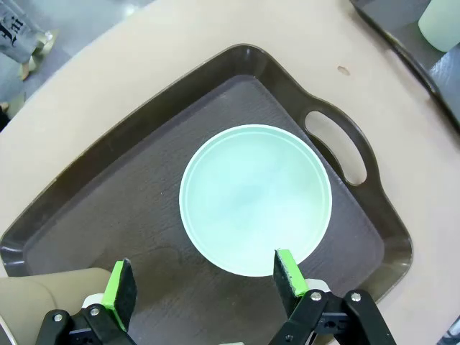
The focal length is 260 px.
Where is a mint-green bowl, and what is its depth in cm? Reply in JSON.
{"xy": [255, 200], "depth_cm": 23.1}
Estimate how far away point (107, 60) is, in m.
0.28
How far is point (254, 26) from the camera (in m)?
0.28
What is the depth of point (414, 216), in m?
0.23
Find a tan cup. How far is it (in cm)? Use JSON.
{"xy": [43, 295], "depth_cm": 12.1}
